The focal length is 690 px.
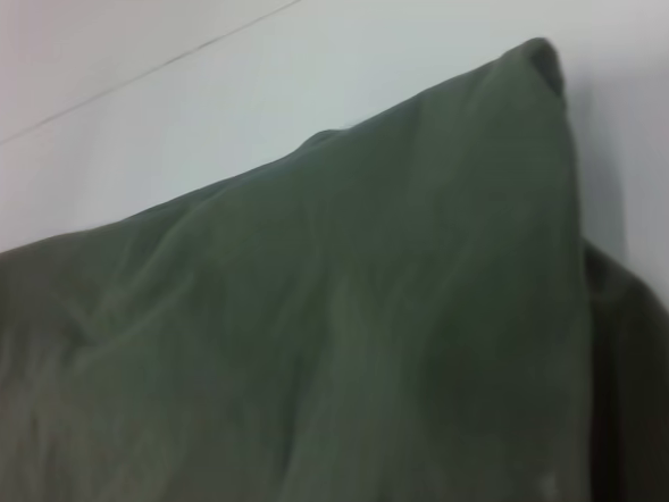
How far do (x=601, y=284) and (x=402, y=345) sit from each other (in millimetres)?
71

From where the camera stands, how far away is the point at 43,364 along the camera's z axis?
407mm

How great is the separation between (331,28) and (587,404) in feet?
0.812

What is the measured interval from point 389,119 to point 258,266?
3.49 inches

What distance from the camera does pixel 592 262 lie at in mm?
222

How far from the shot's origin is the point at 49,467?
36.5 centimetres

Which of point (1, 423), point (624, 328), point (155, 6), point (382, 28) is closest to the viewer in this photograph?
point (624, 328)

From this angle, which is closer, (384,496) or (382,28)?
(384,496)

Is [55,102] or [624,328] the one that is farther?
[55,102]

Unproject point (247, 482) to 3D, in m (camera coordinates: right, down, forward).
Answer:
(-0.035, 0.094, 0.281)

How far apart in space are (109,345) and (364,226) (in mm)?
169

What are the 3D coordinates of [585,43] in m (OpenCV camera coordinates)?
(0.097, -0.080, 0.268)

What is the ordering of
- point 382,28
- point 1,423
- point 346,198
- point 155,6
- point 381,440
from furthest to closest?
point 155,6 → point 1,423 → point 382,28 → point 346,198 → point 381,440

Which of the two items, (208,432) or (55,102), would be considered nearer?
(208,432)

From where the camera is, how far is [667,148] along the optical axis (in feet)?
0.760

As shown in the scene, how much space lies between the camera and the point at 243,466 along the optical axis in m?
0.285

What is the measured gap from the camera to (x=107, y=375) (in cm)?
36.4

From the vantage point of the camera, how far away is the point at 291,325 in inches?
11.61

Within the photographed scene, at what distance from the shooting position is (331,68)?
358mm

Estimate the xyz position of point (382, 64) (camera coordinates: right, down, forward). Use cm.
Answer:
(2.3, -9.1, 33.6)

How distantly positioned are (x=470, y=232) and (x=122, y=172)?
27.6cm

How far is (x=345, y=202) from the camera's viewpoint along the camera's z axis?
0.965ft

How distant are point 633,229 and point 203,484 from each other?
199mm
